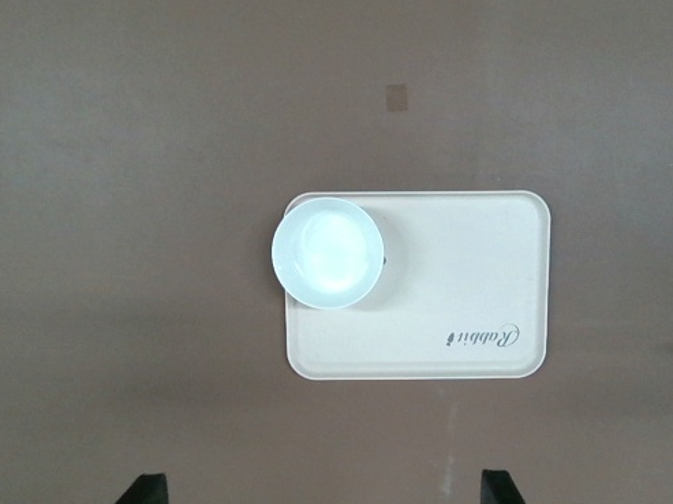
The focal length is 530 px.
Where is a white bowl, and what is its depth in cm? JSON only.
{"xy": [326, 250], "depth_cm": 59.5}
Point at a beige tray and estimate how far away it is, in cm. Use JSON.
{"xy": [467, 276], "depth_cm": 61.9}
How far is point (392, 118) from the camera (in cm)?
59.7
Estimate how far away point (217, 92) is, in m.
0.59
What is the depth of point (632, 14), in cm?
58.2
